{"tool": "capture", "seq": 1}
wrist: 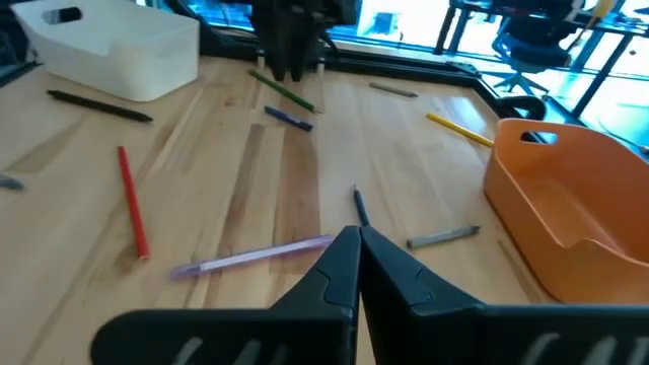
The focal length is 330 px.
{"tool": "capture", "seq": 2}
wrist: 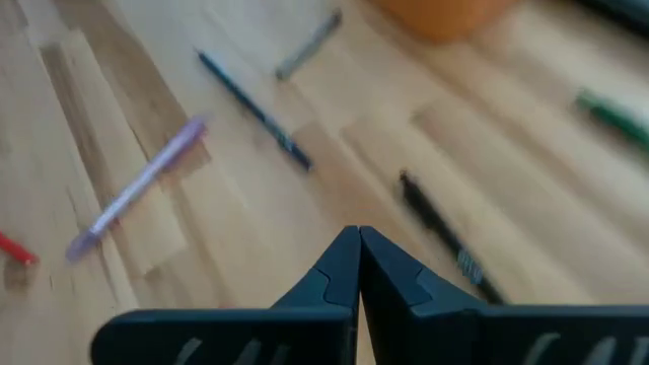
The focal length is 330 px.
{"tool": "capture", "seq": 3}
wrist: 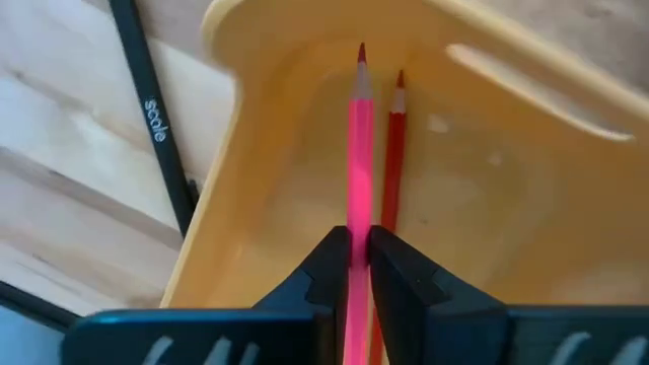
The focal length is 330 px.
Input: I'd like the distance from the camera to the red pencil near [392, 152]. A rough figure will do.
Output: By my estimate, the red pencil near [392, 152] is 0.15 m from the camera.
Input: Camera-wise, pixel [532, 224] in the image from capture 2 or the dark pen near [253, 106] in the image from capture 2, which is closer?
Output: Pixel [532, 224] in the image from capture 2 and the dark pen near [253, 106] in the image from capture 2 differ in depth, and the closer of them is pixel [532, 224] in the image from capture 2.
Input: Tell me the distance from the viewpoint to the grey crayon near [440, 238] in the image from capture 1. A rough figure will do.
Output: From the lens, the grey crayon near [440, 238] in the image from capture 1 is about 0.32 m away.
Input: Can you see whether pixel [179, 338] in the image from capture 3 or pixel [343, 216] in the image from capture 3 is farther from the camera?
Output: Of pixel [179, 338] in the image from capture 3 and pixel [343, 216] in the image from capture 3, the one farther from the camera is pixel [343, 216] in the image from capture 3.
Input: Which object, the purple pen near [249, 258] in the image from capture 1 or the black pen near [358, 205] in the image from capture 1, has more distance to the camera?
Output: Of the purple pen near [249, 258] in the image from capture 1 and the black pen near [358, 205] in the image from capture 1, the more distant from the viewpoint is the black pen.
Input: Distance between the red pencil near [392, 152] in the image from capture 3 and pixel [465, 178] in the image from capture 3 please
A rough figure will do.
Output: The 3D distance between the red pencil near [392, 152] in the image from capture 3 and pixel [465, 178] in the image from capture 3 comes to 0.04 m.
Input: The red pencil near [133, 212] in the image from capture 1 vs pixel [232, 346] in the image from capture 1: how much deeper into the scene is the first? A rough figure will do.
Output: The depth gap between pixel [232, 346] in the image from capture 1 and the farther red pencil near [133, 212] in the image from capture 1 is 0.25 m.
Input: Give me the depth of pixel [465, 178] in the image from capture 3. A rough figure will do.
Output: The range from the camera to pixel [465, 178] in the image from capture 3 is 0.15 m.
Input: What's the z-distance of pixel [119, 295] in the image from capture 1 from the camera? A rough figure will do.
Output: Measured from the camera, pixel [119, 295] in the image from capture 1 is 0.23 m away.
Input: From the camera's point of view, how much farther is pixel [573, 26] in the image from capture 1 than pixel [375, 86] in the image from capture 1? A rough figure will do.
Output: Relative to the camera, pixel [573, 26] in the image from capture 1 is deeper than pixel [375, 86] in the image from capture 1 by 1.54 m.
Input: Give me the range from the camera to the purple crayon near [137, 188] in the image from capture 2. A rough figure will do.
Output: From the lens, the purple crayon near [137, 188] in the image from capture 2 is about 0.24 m away.
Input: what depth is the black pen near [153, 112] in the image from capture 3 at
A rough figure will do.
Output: Looking through the camera, the black pen near [153, 112] in the image from capture 3 is about 0.15 m away.
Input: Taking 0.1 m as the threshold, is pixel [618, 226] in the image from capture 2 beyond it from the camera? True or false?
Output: True.
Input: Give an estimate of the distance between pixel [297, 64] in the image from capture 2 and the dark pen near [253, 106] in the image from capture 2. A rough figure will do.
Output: The distance of pixel [297, 64] in the image from capture 2 from the dark pen near [253, 106] in the image from capture 2 is about 0.06 m.
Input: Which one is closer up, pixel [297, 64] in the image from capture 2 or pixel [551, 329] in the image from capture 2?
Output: From the camera's viewpoint, the closer of pixel [297, 64] in the image from capture 2 and pixel [551, 329] in the image from capture 2 is pixel [551, 329] in the image from capture 2.
